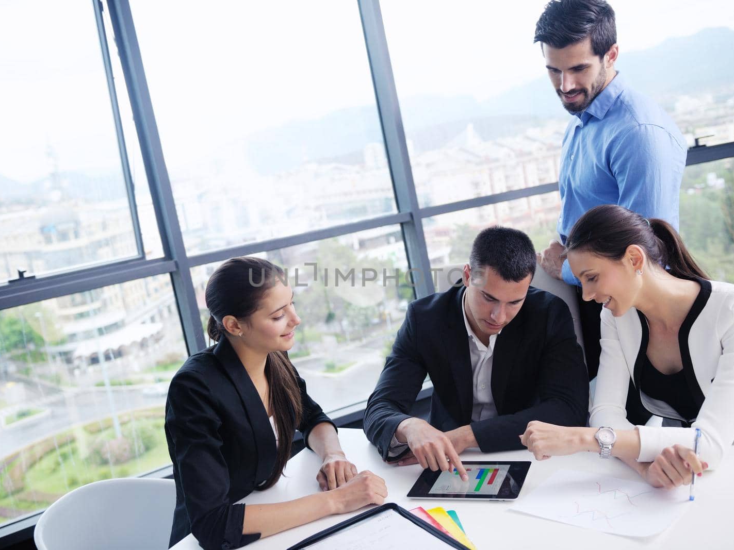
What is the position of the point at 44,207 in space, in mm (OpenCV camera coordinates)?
(-1419, -297, 2765)

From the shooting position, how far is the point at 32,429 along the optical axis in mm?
2718

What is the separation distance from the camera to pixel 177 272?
9.79 ft

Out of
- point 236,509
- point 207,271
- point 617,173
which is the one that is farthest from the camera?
point 207,271

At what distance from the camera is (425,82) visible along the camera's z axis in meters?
3.52

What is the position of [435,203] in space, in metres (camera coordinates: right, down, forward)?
(0.39, -0.41, 3.55)

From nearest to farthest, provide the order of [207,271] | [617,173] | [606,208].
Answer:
1. [606,208]
2. [617,173]
3. [207,271]

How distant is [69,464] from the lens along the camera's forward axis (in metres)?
2.78

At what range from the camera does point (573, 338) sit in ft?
6.37

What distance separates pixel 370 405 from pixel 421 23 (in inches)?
93.0

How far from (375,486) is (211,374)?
53 cm

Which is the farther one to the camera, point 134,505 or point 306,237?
point 306,237

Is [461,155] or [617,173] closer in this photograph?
[617,173]

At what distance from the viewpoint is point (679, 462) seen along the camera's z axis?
1.32 meters

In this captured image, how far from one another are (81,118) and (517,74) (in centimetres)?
236

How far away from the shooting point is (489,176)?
11.9 feet

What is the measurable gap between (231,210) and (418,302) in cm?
135

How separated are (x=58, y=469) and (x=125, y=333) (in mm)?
649

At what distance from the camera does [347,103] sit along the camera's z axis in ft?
11.3

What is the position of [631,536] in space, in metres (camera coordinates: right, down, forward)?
(0.50, 0.49, 1.19)

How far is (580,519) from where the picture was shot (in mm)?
1265

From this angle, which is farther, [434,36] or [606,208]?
[434,36]

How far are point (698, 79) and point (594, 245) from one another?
2917 mm
